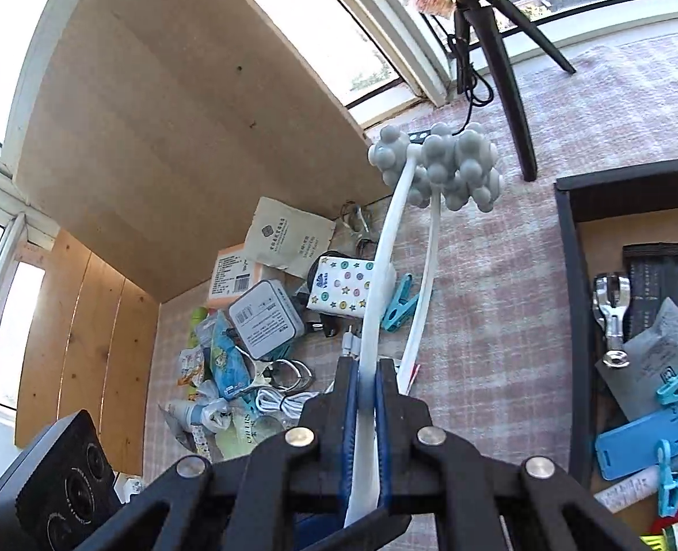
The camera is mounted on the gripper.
> Distance of the surface at column 401, row 309 relative to the surface at column 99, row 381? [cm]
Approximately 59.0cm.
> What's the distance to the matt black tray from the camera position? [cm]
Write "NOT_FOUND" for anything that's not in the picture.
Approximately 19.5cm.
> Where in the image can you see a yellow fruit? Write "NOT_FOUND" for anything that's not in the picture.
NOT_FOUND
> In the actual world, the surface at column 373, row 396 is how far from the surface at column 129, row 132? [cm]
Approximately 41.0cm.
